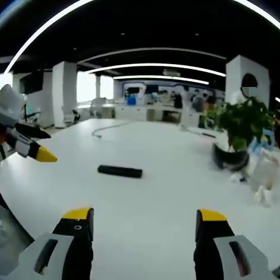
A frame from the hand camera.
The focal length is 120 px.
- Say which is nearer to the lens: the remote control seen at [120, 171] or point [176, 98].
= remote control seen at [120, 171]
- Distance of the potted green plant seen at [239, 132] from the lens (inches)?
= 15.0
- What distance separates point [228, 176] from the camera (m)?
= 0.356
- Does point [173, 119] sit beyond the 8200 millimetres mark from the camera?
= nope
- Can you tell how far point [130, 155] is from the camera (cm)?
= 51.1
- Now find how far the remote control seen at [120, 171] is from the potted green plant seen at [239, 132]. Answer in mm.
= 485
